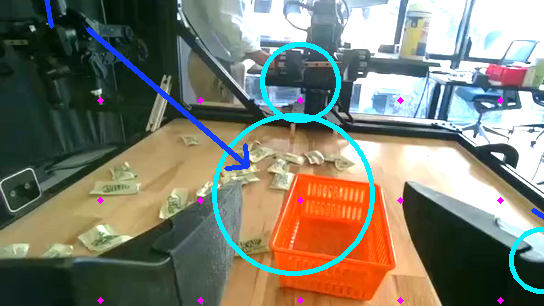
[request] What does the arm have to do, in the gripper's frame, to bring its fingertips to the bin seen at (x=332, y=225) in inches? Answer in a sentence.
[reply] You'd move 1.4 inches to the right, 7.4 inches down and 9.4 inches forward.
